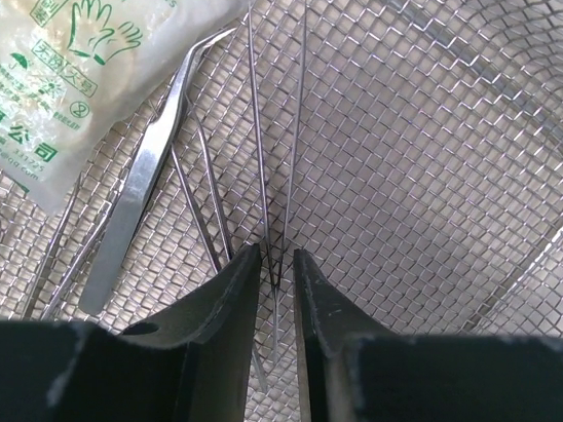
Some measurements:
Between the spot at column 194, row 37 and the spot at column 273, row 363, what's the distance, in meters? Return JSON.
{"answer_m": 0.131}
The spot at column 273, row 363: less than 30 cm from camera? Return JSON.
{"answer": true}
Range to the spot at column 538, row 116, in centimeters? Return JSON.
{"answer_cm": 13.9}
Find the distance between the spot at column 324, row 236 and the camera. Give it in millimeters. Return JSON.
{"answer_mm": 154}
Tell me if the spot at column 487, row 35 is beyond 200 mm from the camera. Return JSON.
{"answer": false}
